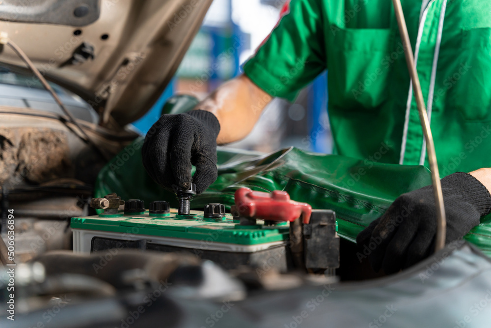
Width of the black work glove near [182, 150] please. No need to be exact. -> 5 inches
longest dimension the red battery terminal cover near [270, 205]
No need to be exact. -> 3 inches
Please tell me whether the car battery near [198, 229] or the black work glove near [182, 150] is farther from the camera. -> the black work glove
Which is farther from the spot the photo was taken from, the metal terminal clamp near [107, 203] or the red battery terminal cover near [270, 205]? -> the metal terminal clamp
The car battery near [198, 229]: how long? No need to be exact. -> 11 inches
